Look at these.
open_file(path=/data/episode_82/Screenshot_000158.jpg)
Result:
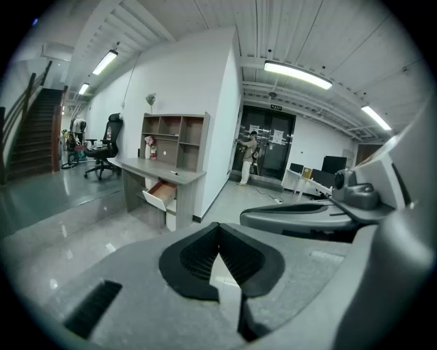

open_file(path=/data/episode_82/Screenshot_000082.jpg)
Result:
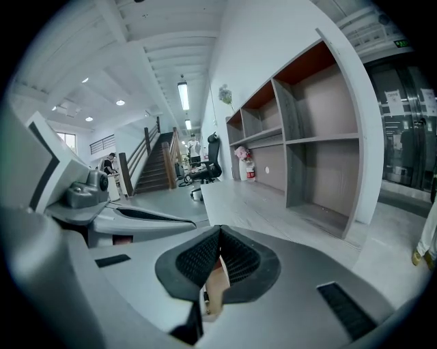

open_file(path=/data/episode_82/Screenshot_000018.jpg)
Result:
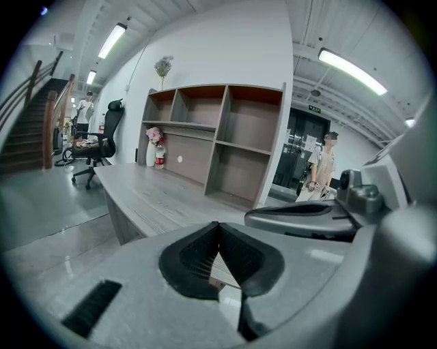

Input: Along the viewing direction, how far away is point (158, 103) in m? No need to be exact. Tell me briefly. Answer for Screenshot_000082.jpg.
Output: Roughly 2.2 meters from the viewpoint.
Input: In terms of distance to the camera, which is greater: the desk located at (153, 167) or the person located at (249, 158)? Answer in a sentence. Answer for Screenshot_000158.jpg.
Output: That would be the person.
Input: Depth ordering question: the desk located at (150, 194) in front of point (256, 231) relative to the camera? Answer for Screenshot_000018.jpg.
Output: nope
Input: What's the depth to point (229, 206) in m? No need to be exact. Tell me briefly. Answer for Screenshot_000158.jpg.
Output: Approximately 1.8 meters.
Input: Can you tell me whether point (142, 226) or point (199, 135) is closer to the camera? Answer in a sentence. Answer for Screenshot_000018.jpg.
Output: The closer one is point (142, 226).
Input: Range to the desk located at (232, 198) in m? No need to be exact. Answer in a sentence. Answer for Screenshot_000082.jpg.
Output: The desk located at (232, 198) sits about 0.6 meters away.
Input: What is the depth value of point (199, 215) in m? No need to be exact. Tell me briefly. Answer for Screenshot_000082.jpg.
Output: Approximately 1.3 meters.
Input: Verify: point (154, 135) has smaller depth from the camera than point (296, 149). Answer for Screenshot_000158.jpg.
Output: yep
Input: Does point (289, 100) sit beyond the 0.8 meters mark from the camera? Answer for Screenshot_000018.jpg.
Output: nope
